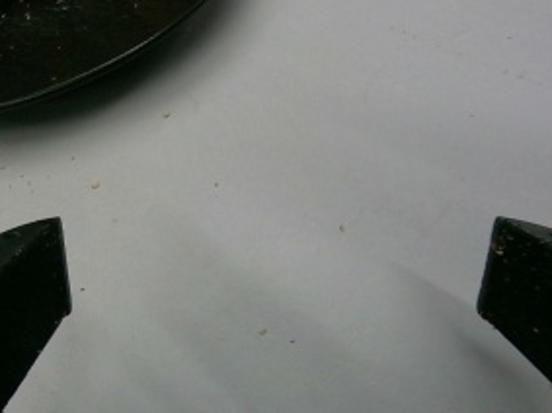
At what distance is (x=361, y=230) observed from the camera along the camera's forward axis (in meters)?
0.129

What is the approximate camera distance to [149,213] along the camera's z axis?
139mm

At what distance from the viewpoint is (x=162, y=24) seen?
16.2 centimetres

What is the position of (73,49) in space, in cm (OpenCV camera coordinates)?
(-8.8, -6.8, 17.4)

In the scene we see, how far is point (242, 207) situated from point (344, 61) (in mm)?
77

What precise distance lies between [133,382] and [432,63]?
0.150 meters

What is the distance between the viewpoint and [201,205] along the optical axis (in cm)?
13.9

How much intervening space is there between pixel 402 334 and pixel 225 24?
15.2cm

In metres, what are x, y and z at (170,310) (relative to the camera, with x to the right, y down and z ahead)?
(-0.030, 0.030, 0.120)

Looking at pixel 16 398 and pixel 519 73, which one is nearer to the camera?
pixel 16 398

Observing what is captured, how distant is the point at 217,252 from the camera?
0.129 meters

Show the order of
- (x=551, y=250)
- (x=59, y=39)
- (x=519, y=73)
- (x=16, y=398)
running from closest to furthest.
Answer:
(x=551, y=250), (x=16, y=398), (x=519, y=73), (x=59, y=39)

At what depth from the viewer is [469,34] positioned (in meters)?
0.172

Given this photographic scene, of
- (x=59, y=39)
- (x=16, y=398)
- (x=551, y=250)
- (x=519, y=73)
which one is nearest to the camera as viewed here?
(x=551, y=250)

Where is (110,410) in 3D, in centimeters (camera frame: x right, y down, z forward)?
(-4.3, 5.3, 10.6)

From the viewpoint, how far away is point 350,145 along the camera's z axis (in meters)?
0.147

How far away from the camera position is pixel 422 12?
7.20 inches

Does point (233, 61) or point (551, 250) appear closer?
point (551, 250)

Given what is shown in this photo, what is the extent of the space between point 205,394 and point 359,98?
113mm

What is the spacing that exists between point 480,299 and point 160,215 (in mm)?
94

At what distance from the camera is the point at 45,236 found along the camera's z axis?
7.6cm

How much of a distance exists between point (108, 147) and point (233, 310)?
3.27 inches

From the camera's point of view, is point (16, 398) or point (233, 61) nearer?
point (16, 398)
